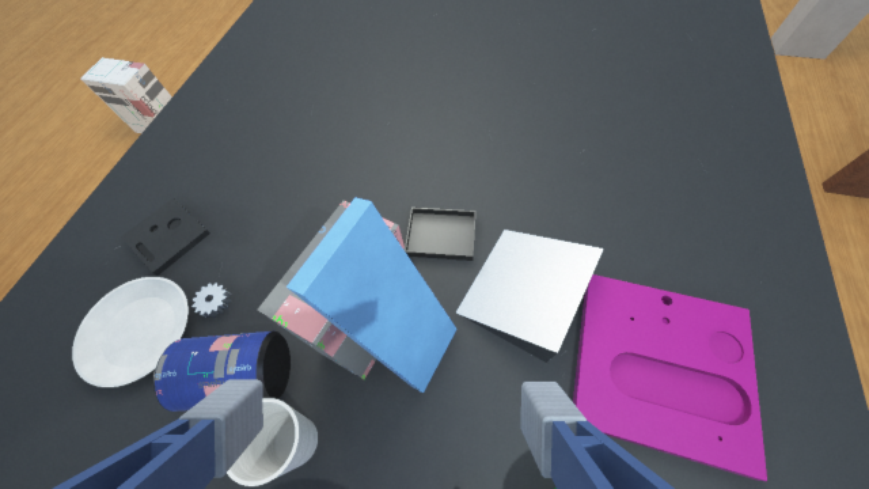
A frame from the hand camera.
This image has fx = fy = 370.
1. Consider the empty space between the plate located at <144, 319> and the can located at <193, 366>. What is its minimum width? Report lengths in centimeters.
2.8 centimeters
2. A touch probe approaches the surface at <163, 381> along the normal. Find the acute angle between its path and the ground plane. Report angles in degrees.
69°
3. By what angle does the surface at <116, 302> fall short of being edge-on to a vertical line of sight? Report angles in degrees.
62°
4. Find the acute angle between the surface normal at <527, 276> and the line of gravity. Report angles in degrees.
24°
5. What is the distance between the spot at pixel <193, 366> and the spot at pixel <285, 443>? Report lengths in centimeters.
12.4 centimeters
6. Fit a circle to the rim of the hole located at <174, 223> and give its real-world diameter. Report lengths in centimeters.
2.0 centimeters
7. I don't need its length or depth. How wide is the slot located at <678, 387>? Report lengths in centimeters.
4.8 centimeters
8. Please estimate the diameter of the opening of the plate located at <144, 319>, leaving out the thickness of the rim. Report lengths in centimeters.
12.9 centimeters
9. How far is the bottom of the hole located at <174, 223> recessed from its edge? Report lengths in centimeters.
0.5 centimeters
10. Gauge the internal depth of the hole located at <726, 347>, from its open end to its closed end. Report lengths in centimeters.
0.3 centimeters
